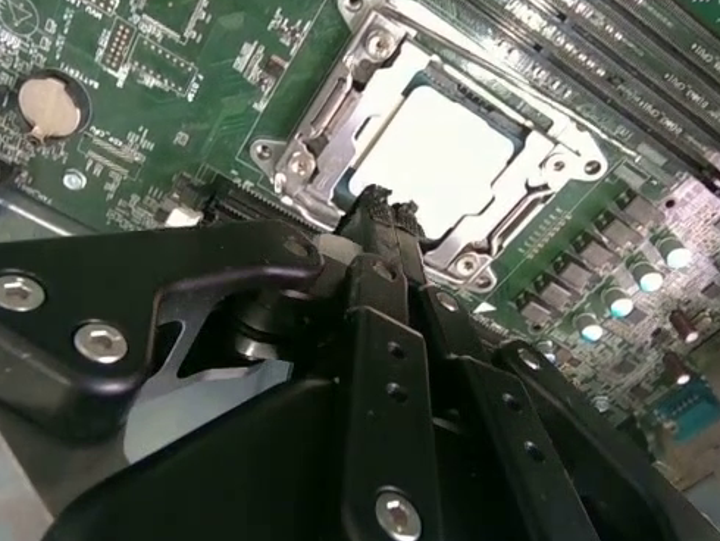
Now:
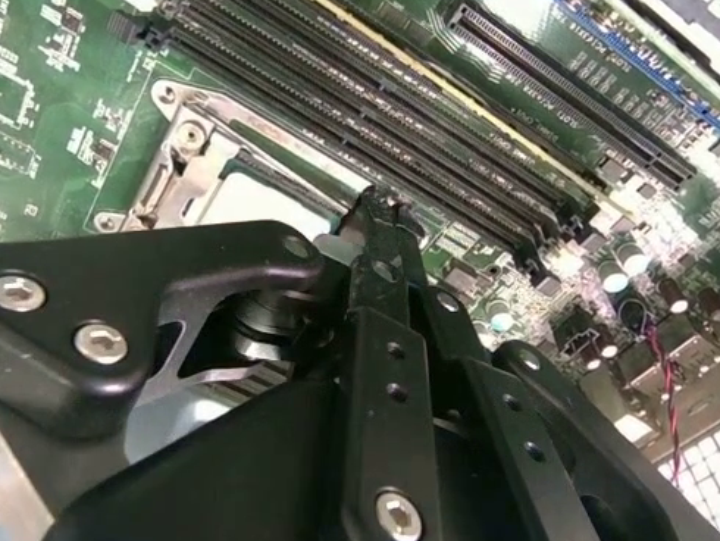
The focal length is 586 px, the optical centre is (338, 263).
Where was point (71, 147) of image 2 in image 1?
[238, 65]
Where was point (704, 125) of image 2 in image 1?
out of view
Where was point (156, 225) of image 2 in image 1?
[323, 150]
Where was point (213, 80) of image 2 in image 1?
out of view
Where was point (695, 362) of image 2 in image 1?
out of view
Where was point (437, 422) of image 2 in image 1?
on the gripper
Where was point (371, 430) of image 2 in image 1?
on the gripper
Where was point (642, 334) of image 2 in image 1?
out of view
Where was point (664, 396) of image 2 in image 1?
out of view
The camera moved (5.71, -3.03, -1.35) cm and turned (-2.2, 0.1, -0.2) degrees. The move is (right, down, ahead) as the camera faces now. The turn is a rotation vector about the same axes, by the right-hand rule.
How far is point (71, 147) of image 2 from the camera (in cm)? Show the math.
In image 1: (238, 65)
Lens distortion: small
With the camera's turn undone = (238, 65) rotated by (2.2, -0.1, 0.2) degrees = (236, 39)
Disparity in x = 236 - 71 = 165 px
Pixels from centre = 236 - 338 = -102 px
Depth = (focal length · move right - pixels from centre · move ahead) / disparity = (586 · 5.71 - (-102) · (-1.35)) / 165 = (3346.06 - 137.7) / 165 = 3208.36 / 165 = 19.4 cm
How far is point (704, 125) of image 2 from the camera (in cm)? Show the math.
In image 1: out of view, so can't triangulate
Depth ≈ 17.4 cm
